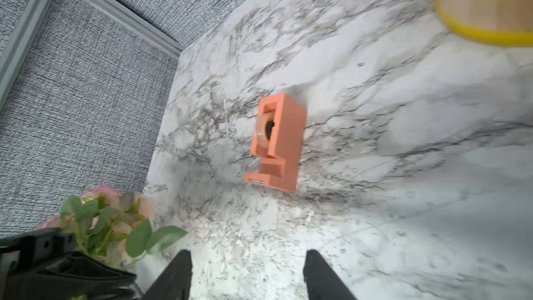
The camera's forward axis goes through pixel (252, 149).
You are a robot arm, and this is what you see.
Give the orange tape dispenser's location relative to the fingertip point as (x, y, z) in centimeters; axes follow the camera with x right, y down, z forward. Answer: 3.5, -5.8, 16.6
